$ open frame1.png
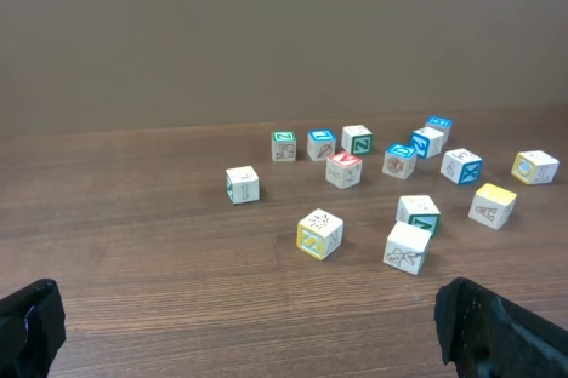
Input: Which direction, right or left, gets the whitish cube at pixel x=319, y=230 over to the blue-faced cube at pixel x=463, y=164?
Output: right
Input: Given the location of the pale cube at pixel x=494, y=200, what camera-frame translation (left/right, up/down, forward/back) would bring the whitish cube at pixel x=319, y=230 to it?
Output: 6.9 in right; 0.9 in up; 1.3 in forward
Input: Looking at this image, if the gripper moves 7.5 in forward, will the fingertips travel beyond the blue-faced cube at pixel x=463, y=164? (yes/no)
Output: no
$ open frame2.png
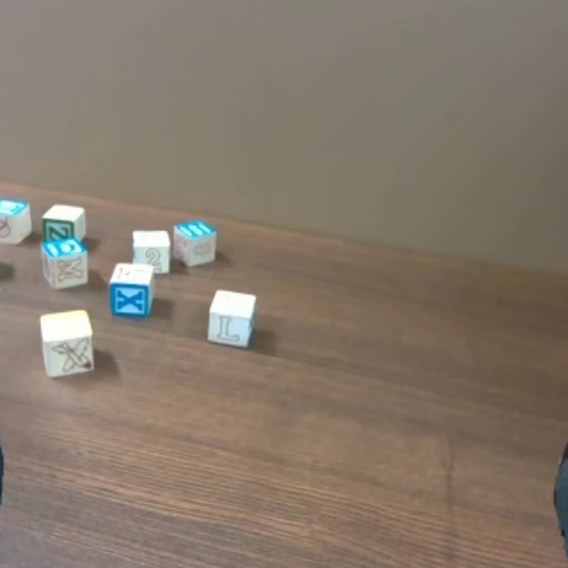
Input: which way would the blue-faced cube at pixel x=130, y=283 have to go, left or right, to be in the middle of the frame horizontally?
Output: right
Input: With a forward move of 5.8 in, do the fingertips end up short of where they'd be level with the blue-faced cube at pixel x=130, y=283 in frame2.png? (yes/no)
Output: yes
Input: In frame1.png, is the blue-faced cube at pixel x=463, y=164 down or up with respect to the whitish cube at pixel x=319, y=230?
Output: up
